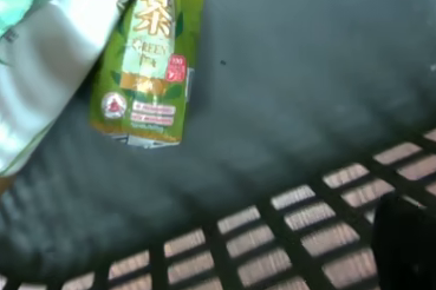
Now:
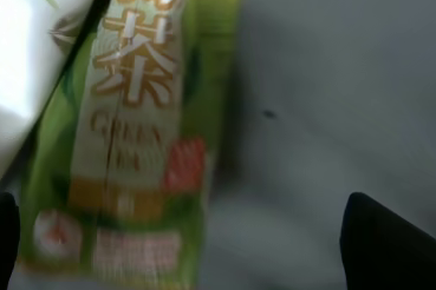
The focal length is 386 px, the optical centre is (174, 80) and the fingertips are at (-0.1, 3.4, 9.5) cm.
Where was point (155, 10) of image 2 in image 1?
out of view
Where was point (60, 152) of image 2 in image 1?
[117, 60]
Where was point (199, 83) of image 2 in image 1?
[182, 30]
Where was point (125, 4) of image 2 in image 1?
out of view
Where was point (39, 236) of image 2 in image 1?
[104, 108]
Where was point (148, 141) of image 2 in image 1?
[159, 53]
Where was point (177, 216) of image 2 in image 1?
[173, 97]
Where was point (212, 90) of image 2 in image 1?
[189, 37]
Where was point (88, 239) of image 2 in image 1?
[130, 104]
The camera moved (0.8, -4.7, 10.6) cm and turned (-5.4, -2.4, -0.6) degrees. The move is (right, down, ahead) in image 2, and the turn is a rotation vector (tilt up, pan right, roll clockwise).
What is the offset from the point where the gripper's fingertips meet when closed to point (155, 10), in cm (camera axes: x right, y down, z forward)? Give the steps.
Match in image 1: out of view, so can't triangulate
Depth ≈ 8.3 cm
Right of the camera = (x − centre x) × depth / focal length = (155 − 174) × 8.3 / 386 = -0.4 cm
Down from the camera = (y − centre y) × depth / focal length = (10 − 80) × 8.3 / 386 = -1.5 cm
Offset = (right, down, depth) − fingertips = (-0.4, -1.5, 8.3) − (-0.1, 3.4, 9.5) = (-0.3, -4.9, -1.2) cm
Between the fingers? no
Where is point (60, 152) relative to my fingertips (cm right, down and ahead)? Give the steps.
Match in image 1: (117, 60)
Lens distortion: small
With the camera's turn undone = (117, 60) rotated by (5.4, 2.4, 0.6) degrees = (133, 23)
Parallax in y = 23 − 152 = -129 px
Pixels from centre = 23 − 80 = -57 px
Depth = (focal length × move down − pixels from centre × move ahead) / parallax = (386 × (-4.7) − (-57) × 10.6) / (-129) = (-1814.2 − (-604.2)) / (-129) = -1210 / (-129) = 9.4 cm
Right of the camera = (x − centre x) × depth / focal length = (60 − 174) × 9.4 / 386 = -2.8 cm
Down from the camera = (y − centre y) × depth / focal length = (152 − 80) × 9.4 / 386 = 1.8 cm
Offset = (right, down, depth) − fingertips = (-2.8, 1.8, 9.4) − (-0.1, 3.4, 9.5) = (-2.7, -1.6, -0.1) cm
Between the fingers? maybe
